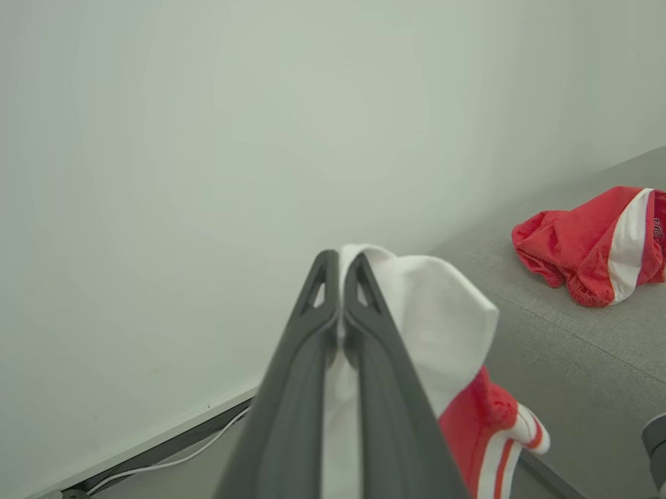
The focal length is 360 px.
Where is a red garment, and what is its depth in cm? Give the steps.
Location: (594, 246)
Edges: (586, 204), (619, 301)
Size in the image = √((619 − 586)² + (301 − 204)²) = 102 px
Physical size ≈ 12.3 cm
Depth = focal length × physical size ÷ size in the image = 360 × 12.3 ÷ 102 = 43.4 cm
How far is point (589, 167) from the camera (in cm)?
110.1
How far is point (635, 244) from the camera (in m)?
0.389
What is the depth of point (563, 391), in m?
0.423
